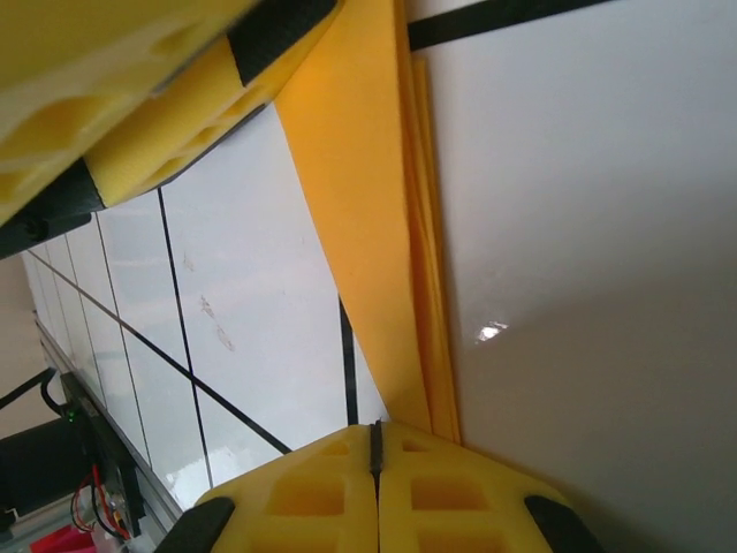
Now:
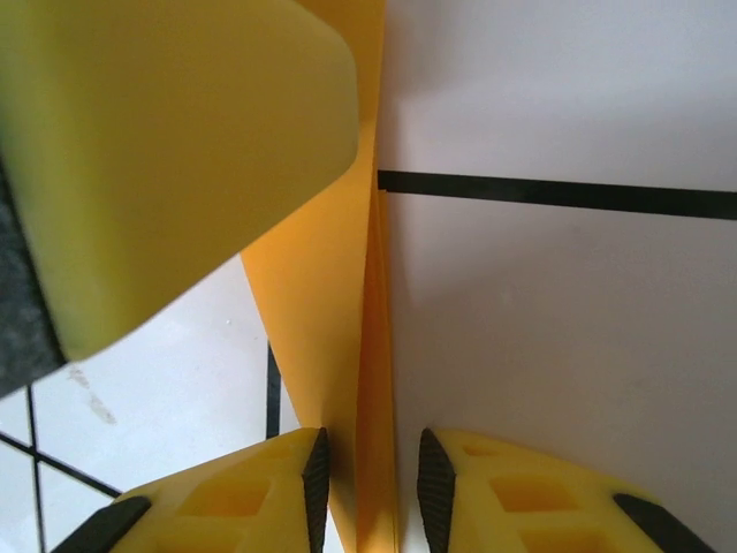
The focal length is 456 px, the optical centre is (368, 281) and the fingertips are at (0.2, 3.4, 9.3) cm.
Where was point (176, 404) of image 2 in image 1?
[273, 334]
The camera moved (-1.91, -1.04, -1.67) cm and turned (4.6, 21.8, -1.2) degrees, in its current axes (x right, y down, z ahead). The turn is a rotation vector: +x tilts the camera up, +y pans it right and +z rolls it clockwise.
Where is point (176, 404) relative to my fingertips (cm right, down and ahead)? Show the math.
In image 1: (273, 334)
Lens distortion: small
Corrected for the turn = (273, 334) rotated by (-4.6, -21.8, 1.2) degrees = (60, 380)
Parallax in x = 60 - 176 = -116 px
Pixels from centre = 60 - 368 = -308 px
Depth = (focal length · move right - pixels from centre · move ahead) / parallax = (456 · (-1.91) - (-308) · (-1.67)) / (-116) = (-870.96 - 514.36) / (-116) = -1385.32 / (-116) = 11.9 cm
Right of the camera = (x - centre x) · depth / focal length = (176 - 368) · 11.9 / 456 = -5.0 cm
Down from the camera = (y - centre y) · depth / focal length = (404 - 281) · 11.9 / 456 = 3.2 cm
From the fingertips = (right, down, depth) - fingertips = (-5.0, 3.2, 11.9) - (0.2, 3.4, 9.3) = (-5.2, -0.2, 2.6) cm
Is that point where the fingertips would close? no
